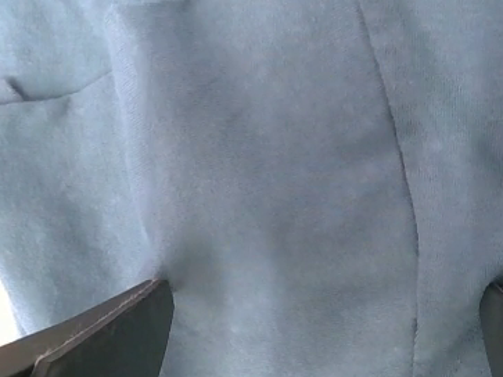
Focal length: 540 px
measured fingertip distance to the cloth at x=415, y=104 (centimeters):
5.6
